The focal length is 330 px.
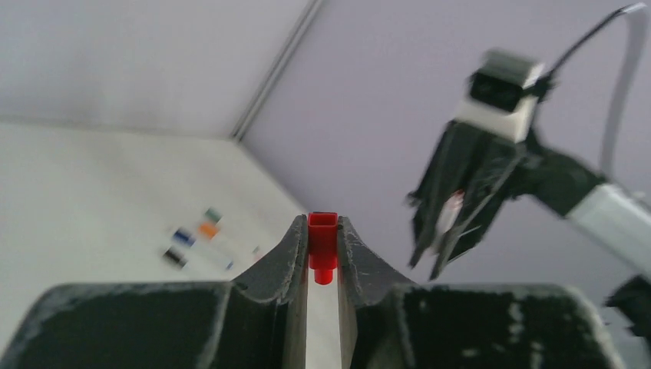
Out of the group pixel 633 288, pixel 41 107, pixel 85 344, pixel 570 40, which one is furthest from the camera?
pixel 570 40

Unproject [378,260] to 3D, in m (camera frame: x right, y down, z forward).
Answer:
(0.015, 0.021, 0.095)

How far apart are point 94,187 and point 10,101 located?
0.622 feet

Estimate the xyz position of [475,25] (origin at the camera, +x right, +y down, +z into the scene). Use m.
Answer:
(0.324, -0.349, 0.715)

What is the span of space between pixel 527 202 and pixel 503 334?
2.558ft

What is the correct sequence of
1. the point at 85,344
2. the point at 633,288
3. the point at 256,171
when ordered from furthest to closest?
the point at 256,171 > the point at 633,288 > the point at 85,344

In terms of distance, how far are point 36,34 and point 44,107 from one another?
0.12 meters

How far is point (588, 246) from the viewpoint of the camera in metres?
0.66

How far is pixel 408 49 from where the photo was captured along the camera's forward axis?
779mm

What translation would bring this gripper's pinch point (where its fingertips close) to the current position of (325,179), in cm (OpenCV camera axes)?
(-0.2, -3.5, 74.1)

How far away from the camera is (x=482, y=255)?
2.424 ft

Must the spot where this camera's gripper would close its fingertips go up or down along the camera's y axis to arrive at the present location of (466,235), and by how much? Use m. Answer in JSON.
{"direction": "down", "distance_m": 0.025}

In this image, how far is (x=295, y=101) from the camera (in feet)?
3.00

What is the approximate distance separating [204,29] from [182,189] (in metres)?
0.34

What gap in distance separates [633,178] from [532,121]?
481mm

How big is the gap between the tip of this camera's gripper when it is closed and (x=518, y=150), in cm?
18.8

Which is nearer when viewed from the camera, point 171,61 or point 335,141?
point 171,61

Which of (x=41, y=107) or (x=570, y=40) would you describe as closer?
(x=41, y=107)

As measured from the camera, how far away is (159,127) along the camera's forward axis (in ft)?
2.48

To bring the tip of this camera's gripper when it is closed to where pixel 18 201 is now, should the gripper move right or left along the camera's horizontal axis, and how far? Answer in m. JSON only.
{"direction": "left", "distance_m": 0.390}

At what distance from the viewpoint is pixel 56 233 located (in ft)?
1.35

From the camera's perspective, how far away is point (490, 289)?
3.4cm

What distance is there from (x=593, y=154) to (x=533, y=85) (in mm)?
545

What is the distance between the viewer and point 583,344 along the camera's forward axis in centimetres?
3.1

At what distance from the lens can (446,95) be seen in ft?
2.46

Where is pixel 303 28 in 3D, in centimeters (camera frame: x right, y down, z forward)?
(-6.2, -41.6, 87.2)

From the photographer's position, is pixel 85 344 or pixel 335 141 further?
pixel 335 141
